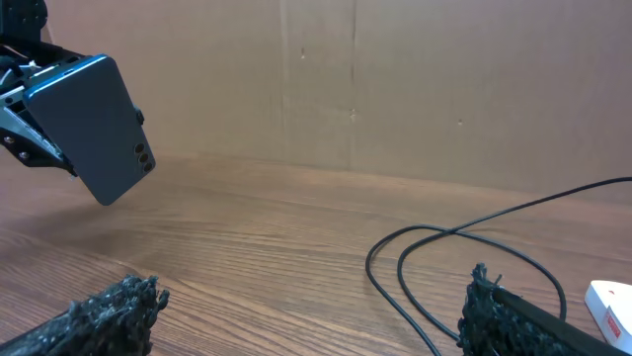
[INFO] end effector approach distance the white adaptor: 16 cm
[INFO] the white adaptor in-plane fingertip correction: right: 28 cm, then down: 16 cm
